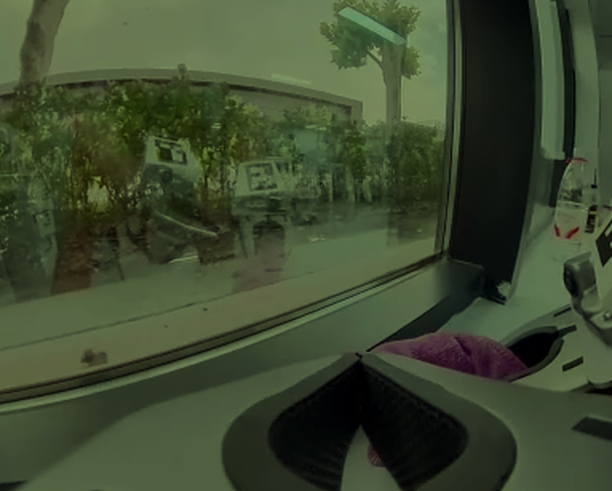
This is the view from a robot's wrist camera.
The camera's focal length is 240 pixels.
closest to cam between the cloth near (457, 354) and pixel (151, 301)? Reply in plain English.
The cloth near (457, 354) is closest.
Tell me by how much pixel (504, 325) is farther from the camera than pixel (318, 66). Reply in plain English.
My estimate is 4.6 centimeters.
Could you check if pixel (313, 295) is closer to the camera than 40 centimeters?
Yes
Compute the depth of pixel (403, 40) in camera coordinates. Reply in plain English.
It's roughly 24.5 centimeters from the lens.
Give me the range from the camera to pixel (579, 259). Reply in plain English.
It's about 8.1 centimeters away.
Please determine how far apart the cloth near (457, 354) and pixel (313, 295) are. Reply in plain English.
It comes to 16.3 centimeters.
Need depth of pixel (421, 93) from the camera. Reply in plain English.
Somewhere near 28.0 centimeters.
